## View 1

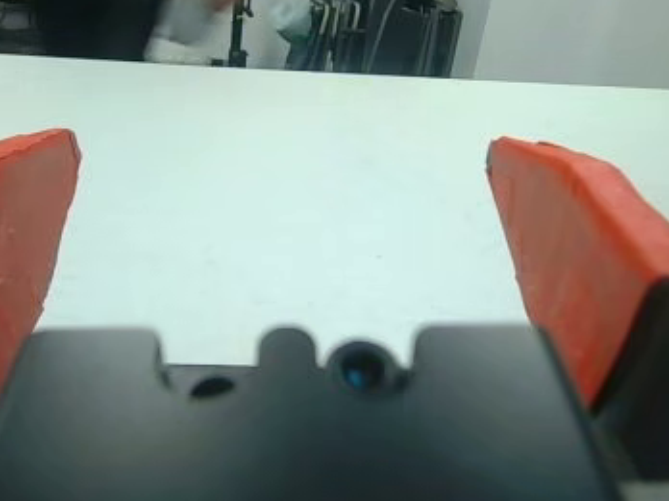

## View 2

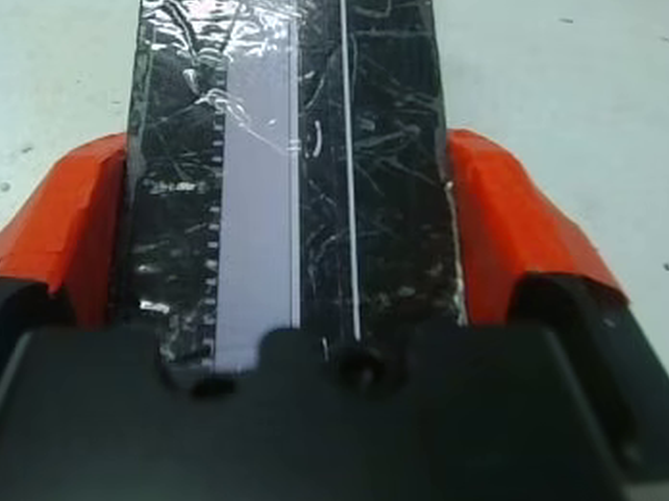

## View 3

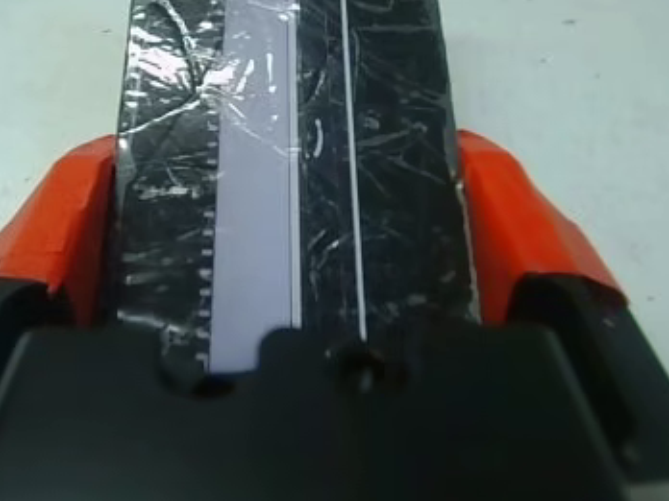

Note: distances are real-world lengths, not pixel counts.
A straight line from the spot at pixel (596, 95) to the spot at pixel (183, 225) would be 0.13 m long.
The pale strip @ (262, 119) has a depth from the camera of 0.11 m.
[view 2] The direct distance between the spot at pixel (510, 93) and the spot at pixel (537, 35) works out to 0.03 m.
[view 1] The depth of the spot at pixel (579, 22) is 1.98 m.
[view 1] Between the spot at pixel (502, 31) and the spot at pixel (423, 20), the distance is 0.76 m.
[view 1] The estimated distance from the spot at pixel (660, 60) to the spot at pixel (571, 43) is 0.35 m.
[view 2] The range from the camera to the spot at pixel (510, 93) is 0.18 m.
